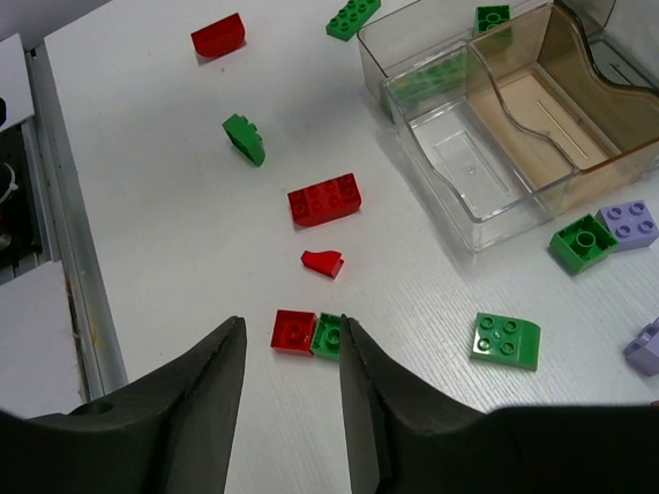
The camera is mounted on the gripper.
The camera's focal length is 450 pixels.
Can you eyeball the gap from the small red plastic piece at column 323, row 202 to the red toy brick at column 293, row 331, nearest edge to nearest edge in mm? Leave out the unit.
83

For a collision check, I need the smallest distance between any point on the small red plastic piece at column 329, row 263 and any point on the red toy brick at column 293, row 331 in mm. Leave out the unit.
39

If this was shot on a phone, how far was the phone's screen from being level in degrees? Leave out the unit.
29

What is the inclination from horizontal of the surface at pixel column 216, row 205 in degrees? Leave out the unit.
0

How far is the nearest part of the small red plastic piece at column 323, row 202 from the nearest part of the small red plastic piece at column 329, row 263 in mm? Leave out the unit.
28

